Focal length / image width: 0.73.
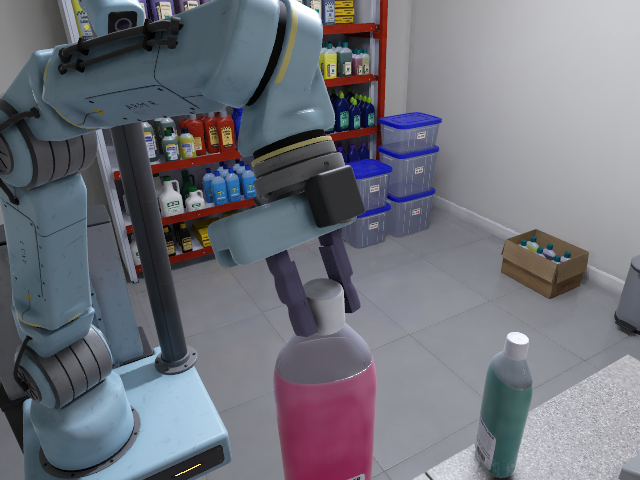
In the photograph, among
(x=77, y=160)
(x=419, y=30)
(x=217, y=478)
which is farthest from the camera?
(x=419, y=30)

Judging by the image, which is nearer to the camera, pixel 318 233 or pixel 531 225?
pixel 318 233

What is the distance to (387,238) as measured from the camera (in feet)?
11.661

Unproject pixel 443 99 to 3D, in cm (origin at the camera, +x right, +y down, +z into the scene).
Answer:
(96.4, -109.7, 368.2)

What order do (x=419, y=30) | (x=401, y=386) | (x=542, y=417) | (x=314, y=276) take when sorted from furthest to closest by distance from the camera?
(x=419, y=30)
(x=314, y=276)
(x=401, y=386)
(x=542, y=417)

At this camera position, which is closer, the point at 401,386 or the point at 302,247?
the point at 401,386

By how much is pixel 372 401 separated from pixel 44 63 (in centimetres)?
41.8

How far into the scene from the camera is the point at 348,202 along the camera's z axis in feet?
1.060

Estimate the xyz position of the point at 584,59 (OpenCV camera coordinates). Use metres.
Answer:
(1.486, -1.014, 2.650)

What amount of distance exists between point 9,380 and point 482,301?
244.3cm

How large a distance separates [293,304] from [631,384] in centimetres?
98.9

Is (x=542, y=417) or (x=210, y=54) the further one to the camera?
(x=542, y=417)

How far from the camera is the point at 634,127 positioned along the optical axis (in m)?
2.507

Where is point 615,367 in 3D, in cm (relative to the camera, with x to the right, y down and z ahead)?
(65.7, 28.3, 104.8)

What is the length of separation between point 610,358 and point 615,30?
1692mm

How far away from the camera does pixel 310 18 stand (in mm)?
323

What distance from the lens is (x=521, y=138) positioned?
123.71 inches

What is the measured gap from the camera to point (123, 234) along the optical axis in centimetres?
292.3

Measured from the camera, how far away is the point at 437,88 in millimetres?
3710

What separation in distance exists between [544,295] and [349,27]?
2.085 m

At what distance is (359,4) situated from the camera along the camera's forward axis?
3.313 meters

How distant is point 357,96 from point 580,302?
2.023 m

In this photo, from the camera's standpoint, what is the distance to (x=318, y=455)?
39.1 centimetres
